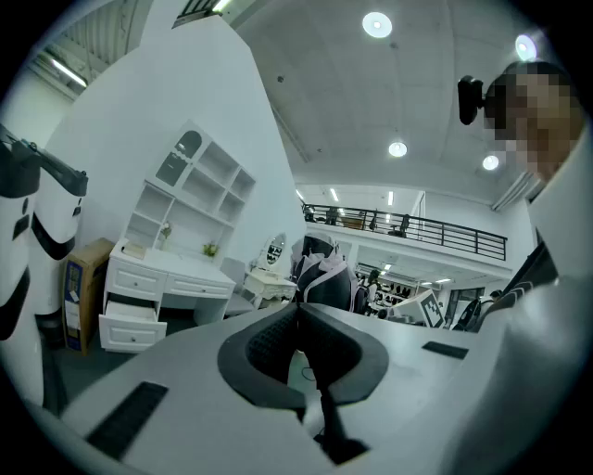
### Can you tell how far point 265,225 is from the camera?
In this image, the depth of point 265,225 is roughly 230.6 centimeters.

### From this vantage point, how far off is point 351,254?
The camera sees point 351,254 at a depth of 461.0 centimeters.

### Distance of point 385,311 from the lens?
From the lens, point 385,311 is about 20.1 centimeters away.

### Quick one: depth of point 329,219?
From the lens, point 329,219 is about 575.3 centimeters away.

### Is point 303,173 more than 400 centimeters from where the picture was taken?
Yes

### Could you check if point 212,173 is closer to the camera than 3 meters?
Yes

